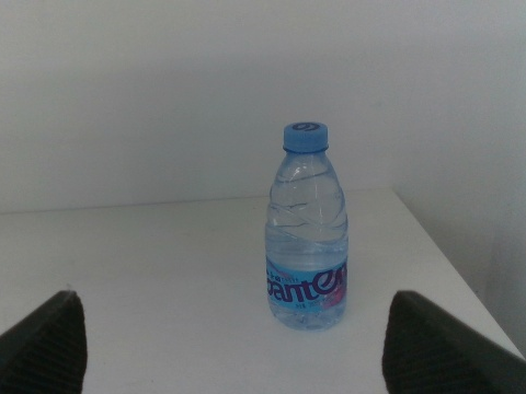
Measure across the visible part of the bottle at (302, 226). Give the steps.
Actual size ≈ 6.2 cm
Opposite edges: (265, 226), (346, 226)
Size in pixels = 346 - 265 = 81 px
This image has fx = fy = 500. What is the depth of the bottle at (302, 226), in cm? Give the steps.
Depth = focal length * actual size / size in pixels = 500 * 6.2 / 81 = 38.3 cm
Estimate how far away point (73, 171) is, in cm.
65.5
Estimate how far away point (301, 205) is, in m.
0.366
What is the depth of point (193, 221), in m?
0.612
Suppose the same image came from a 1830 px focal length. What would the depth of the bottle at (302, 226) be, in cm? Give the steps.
Depth = focal length * actual size / size in pixels = 1830 * 6.2 / 81 = 140.1 cm
